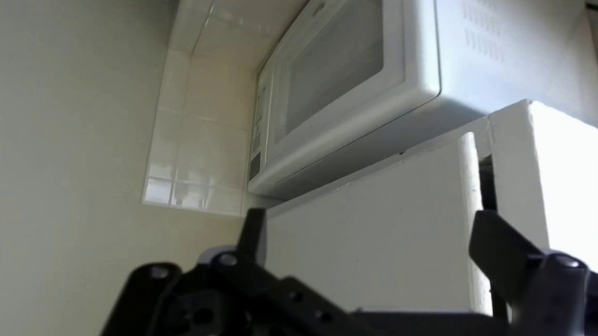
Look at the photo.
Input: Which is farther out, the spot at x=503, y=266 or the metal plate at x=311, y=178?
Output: No metal plate in view, so I can't say.
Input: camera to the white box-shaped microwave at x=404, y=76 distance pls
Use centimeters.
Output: 42.2 cm.
